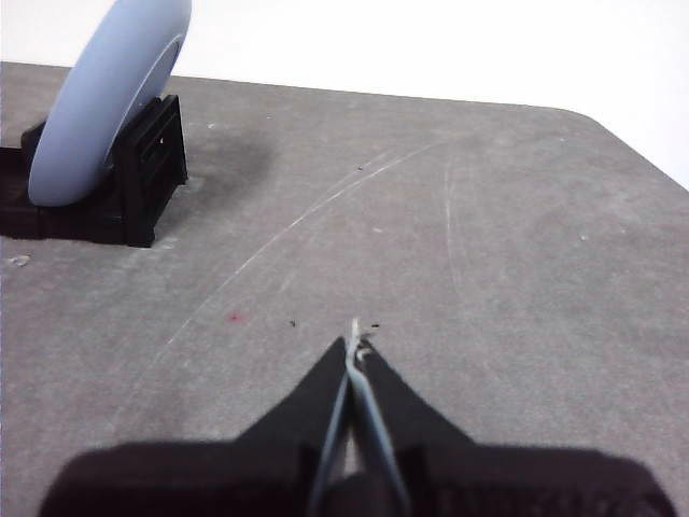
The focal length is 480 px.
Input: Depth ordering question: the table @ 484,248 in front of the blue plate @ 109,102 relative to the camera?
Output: No
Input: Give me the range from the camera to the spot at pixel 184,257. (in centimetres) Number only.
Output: 35.1
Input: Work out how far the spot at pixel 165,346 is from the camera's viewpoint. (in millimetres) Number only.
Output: 278
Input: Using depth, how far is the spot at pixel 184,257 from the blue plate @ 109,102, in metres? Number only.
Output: 0.116
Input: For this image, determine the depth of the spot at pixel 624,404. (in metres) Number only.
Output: 0.276
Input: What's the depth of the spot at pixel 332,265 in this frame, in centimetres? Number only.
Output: 36.1
